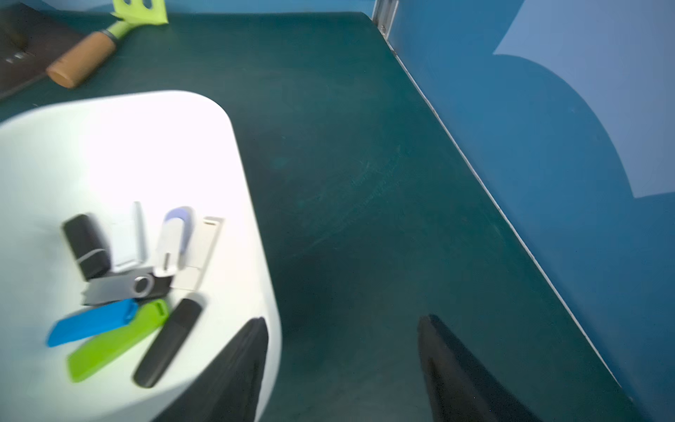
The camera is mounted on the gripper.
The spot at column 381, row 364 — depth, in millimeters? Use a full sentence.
From where the picture was taken, the spot at column 381, row 364 is about 198 millimeters away.
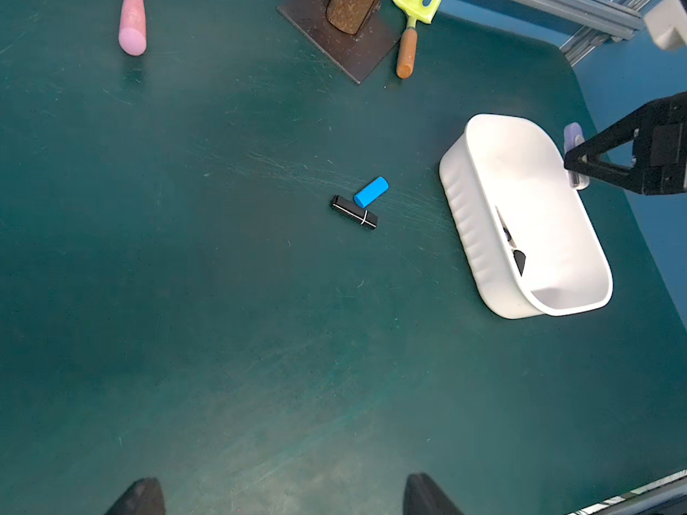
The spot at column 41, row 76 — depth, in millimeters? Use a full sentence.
From where the picture was taken, the spot at column 41, row 76 is about 298 millimeters away.
